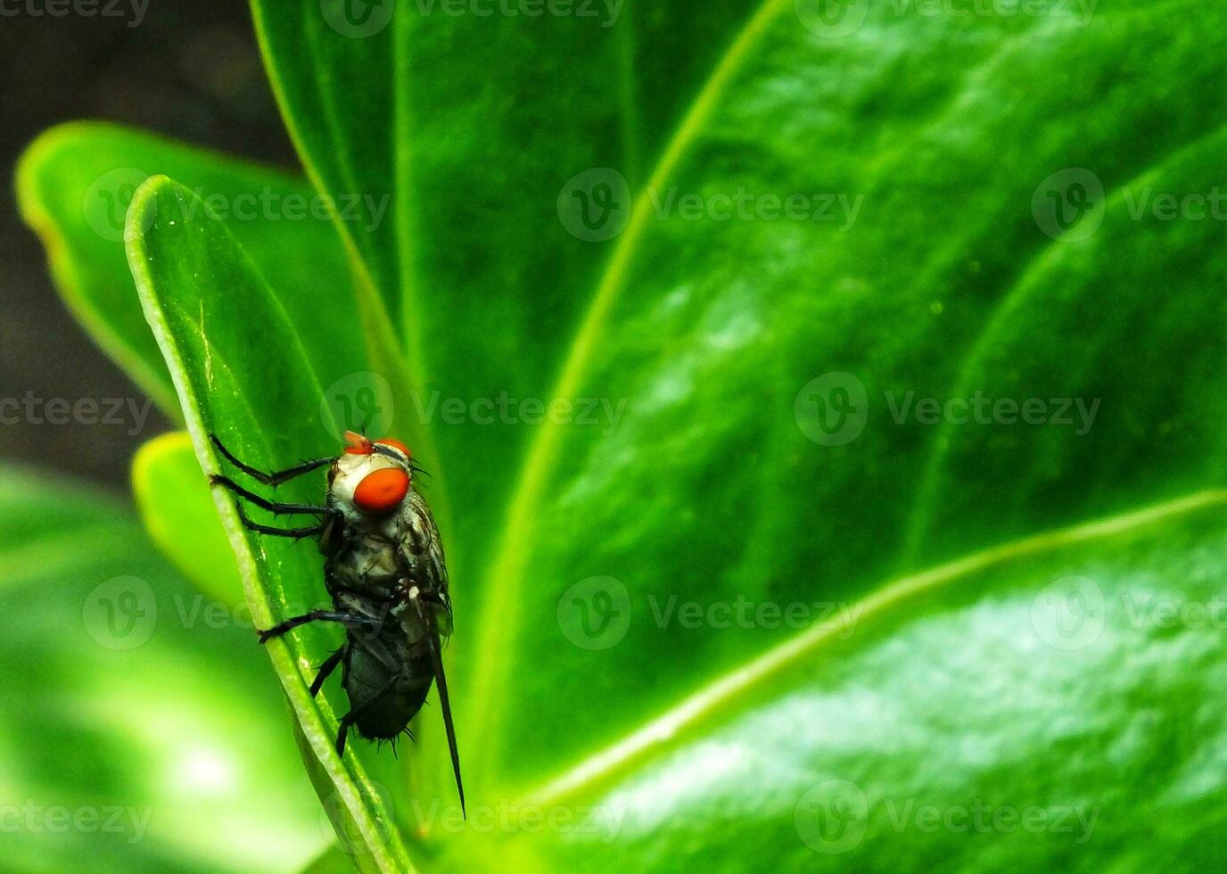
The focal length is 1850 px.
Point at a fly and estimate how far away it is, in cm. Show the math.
Pixel: (371, 582)
Edge pixels: (345, 434), (463, 811)
Size in pixels = √((463 − 345)² + (811 − 434)²) = 395 px
Actual size ≈ 1.2 cm
Distance from the camera = focal length × actual size / size in pixels = 1850 × 1.2 / 395 = 5.6 cm
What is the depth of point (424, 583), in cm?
5.7
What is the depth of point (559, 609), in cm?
5.5
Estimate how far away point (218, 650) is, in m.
0.075
